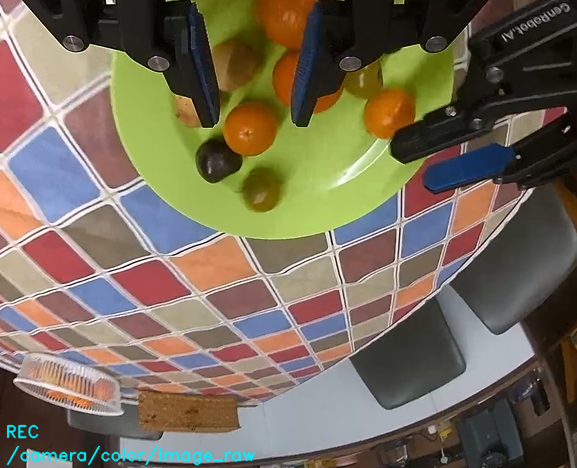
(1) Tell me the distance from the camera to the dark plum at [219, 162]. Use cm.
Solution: 16.2 centimetres.
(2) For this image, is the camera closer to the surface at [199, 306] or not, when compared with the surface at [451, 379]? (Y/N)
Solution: Y.
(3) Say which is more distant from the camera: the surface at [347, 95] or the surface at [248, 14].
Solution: The surface at [347, 95].
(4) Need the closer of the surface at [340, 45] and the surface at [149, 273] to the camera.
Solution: The surface at [340, 45].
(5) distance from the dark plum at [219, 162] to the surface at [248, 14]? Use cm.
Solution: 8.7 centimetres.
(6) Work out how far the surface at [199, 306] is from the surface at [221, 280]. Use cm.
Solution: 5.9 centimetres.
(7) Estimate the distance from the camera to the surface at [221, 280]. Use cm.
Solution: 29.0 centimetres.
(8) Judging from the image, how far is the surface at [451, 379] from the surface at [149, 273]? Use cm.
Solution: 94.3 centimetres.
